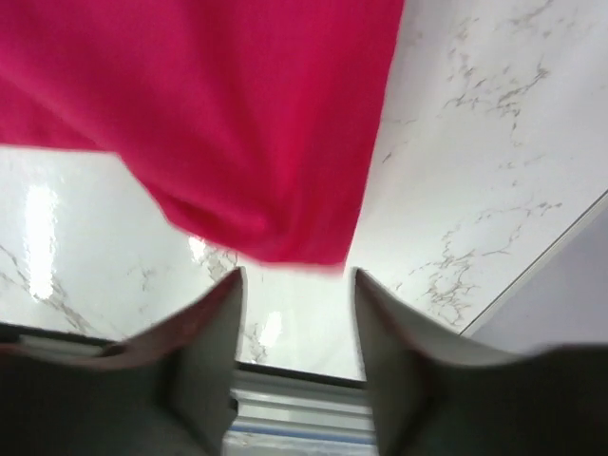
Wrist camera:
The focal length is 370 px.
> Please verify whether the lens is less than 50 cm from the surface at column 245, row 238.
yes
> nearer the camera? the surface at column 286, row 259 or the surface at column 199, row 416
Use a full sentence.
In the comparison between the surface at column 286, row 259 and the surface at column 199, row 416, the closer to the camera is the surface at column 199, row 416.
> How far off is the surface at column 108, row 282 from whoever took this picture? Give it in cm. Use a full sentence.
The surface at column 108, row 282 is at a depth of 22.1 cm.
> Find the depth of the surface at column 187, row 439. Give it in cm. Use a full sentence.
The surface at column 187, row 439 sits 7.3 cm from the camera.
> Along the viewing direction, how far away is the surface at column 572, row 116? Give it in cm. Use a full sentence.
From where the picture was taken, the surface at column 572, row 116 is about 18.2 cm away.
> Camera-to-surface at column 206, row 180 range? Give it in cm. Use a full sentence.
Along the camera's viewing axis, the surface at column 206, row 180 is 17.6 cm out.
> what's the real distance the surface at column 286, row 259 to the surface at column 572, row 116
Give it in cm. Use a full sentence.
As the crow flies, the surface at column 286, row 259 to the surface at column 572, row 116 is 16.2 cm.
